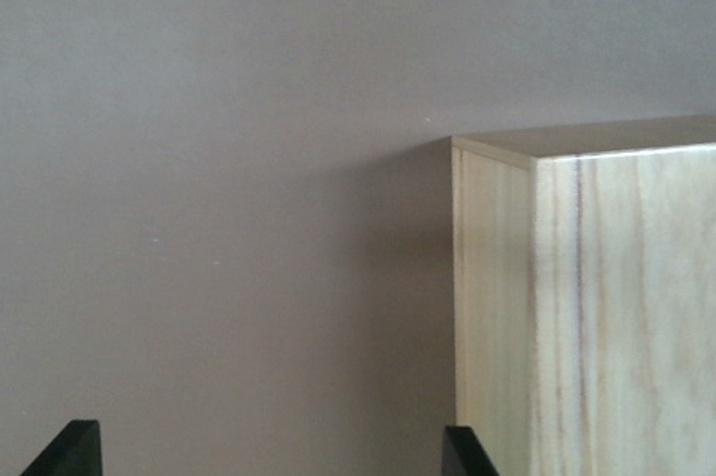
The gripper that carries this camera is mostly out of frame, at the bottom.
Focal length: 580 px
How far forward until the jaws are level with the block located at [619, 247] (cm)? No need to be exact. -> 23
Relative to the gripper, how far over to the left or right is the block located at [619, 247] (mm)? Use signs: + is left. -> -221
